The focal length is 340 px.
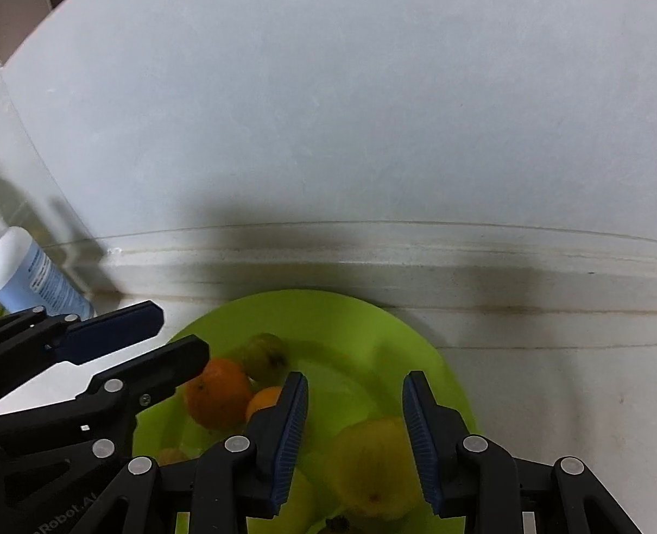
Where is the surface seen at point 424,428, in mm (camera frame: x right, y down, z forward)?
(24, 41, 76)

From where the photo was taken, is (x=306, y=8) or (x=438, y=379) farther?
(x=438, y=379)

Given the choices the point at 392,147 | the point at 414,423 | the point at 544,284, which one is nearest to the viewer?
the point at 414,423

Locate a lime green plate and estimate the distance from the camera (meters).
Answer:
(405,346), 0.183 meters

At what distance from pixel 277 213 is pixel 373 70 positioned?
0.10 meters

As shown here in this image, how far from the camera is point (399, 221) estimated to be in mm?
190

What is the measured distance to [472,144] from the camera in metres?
0.14

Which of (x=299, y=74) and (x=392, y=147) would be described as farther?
(x=392, y=147)

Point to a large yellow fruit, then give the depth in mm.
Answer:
[375,466], 114 mm

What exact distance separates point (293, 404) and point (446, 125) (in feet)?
0.43

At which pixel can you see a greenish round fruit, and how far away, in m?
(264, 355), 0.186 m

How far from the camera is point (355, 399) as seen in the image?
0.593 feet

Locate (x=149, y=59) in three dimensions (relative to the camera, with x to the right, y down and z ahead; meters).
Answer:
(-0.093, -0.107, 0.129)

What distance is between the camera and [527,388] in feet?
0.55

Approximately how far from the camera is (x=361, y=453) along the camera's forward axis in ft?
0.39

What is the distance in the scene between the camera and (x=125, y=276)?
0.26m

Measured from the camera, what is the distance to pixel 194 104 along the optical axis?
0.15 metres

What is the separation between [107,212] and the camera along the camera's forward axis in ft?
0.73

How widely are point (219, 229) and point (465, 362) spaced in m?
0.18

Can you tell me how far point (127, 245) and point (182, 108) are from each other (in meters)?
0.15
